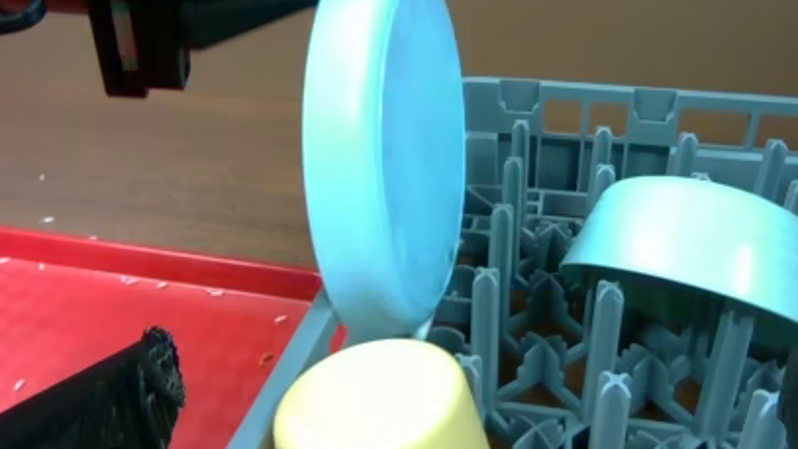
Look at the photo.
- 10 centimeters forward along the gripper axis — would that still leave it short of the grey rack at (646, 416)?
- yes
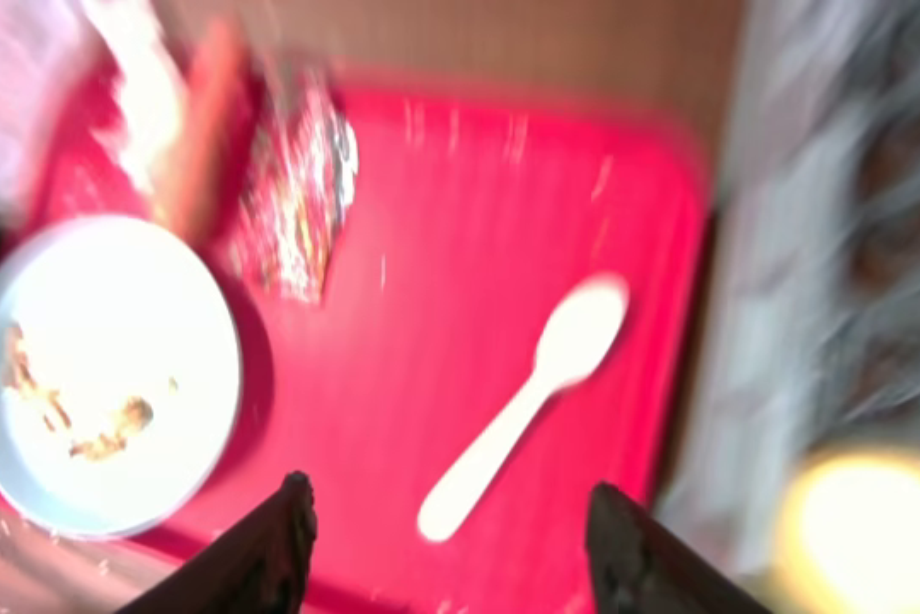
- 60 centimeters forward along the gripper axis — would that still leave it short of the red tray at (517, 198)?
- no
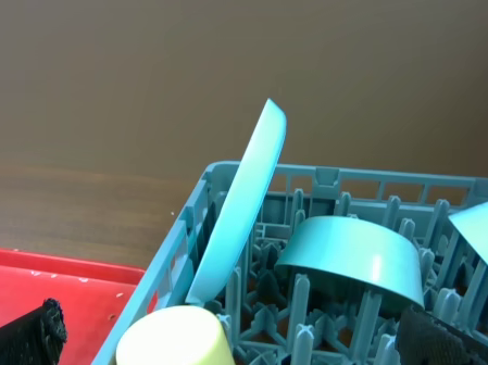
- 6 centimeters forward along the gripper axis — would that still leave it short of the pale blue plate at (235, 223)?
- yes
